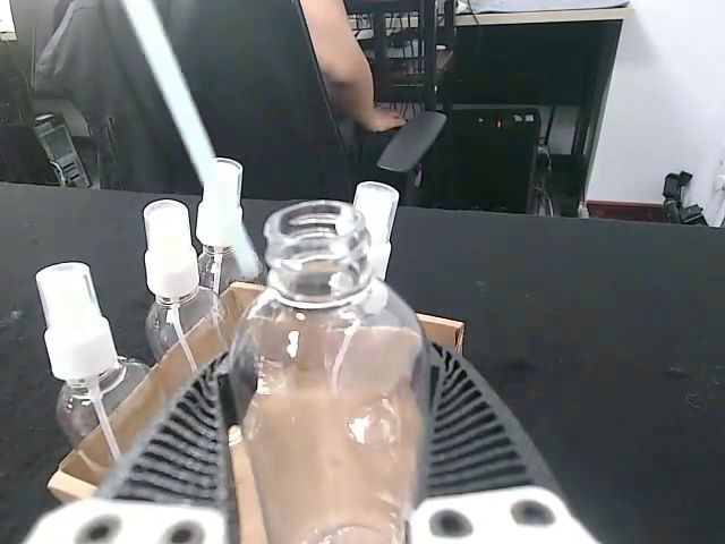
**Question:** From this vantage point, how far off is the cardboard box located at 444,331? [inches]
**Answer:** ~11.1 inches

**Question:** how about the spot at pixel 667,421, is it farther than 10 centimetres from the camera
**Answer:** yes

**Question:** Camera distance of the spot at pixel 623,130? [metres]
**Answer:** ~1.632 metres

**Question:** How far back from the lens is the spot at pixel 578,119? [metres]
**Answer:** ~1.701 metres

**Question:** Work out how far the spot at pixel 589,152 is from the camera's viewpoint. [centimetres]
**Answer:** ~171.8 centimetres

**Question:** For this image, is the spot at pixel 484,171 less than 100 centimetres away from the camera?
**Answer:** no

